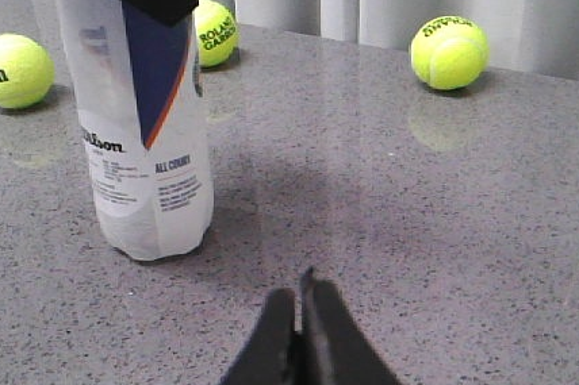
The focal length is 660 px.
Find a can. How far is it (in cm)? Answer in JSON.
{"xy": [134, 66], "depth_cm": 34.5}
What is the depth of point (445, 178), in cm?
49.8
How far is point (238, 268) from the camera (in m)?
0.42
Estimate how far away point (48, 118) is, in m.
0.60
